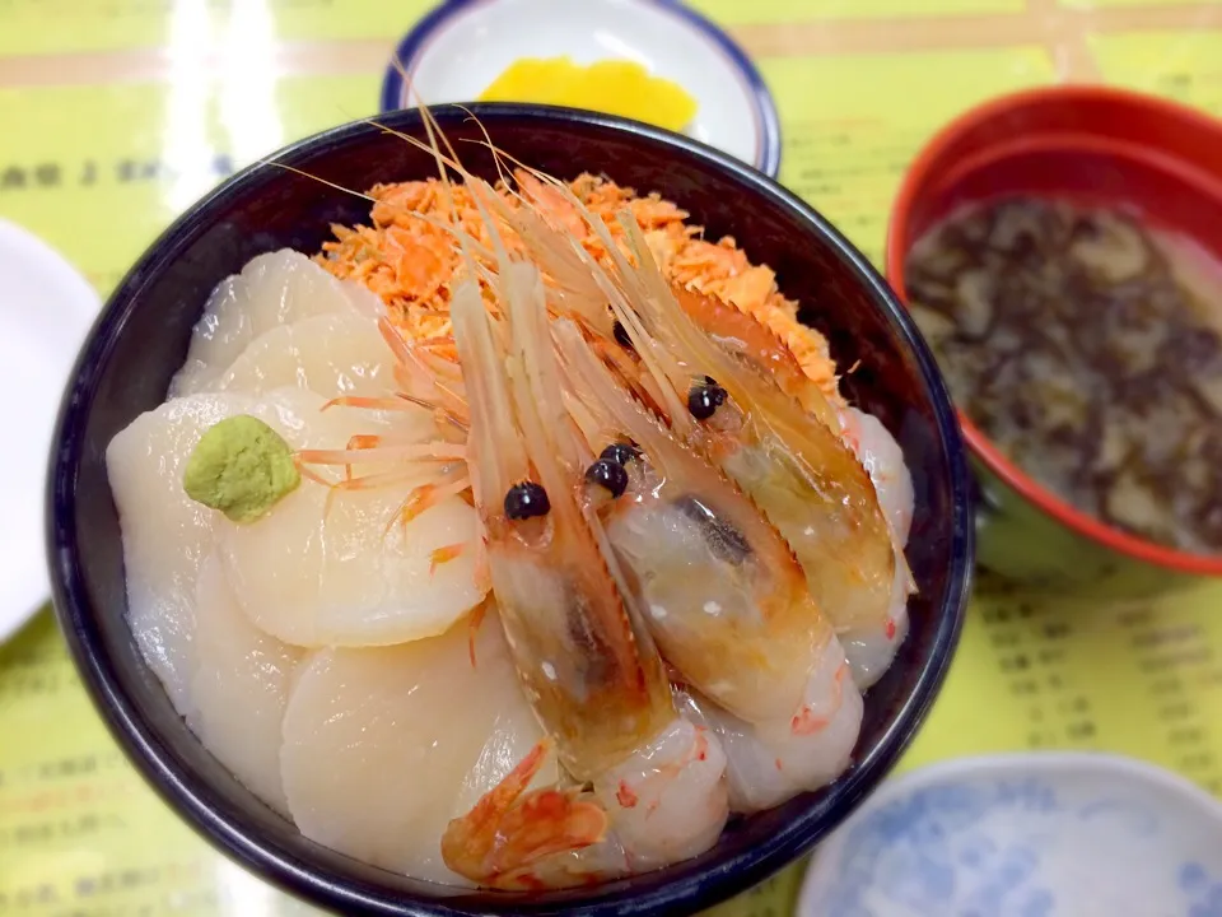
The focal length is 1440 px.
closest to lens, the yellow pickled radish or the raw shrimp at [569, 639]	The raw shrimp.
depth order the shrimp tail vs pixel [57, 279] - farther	Pixel [57, 279].
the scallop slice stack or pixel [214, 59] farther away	Pixel [214, 59].
